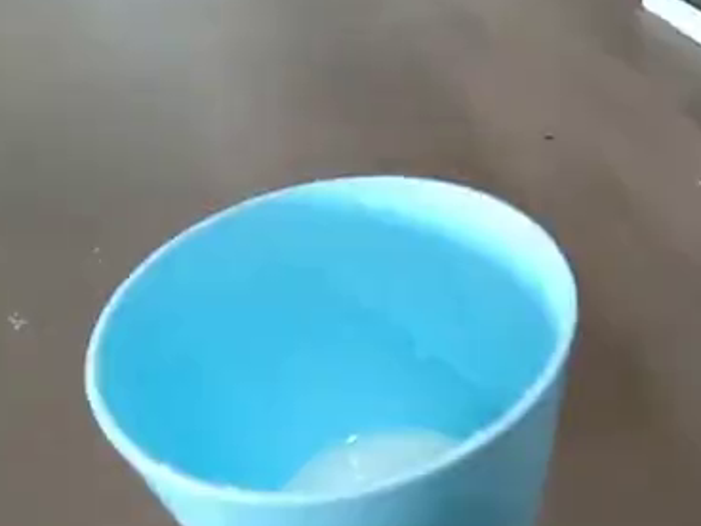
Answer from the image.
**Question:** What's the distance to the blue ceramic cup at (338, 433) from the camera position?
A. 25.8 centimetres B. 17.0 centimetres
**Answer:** B. 17.0 centimetres

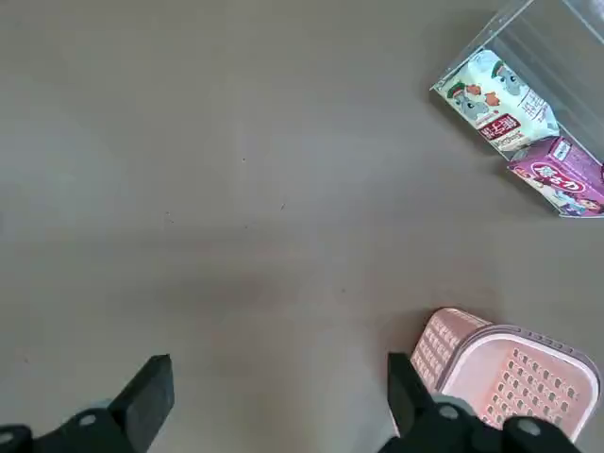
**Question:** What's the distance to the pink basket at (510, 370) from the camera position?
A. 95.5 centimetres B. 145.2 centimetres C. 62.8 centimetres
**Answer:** C. 62.8 centimetres

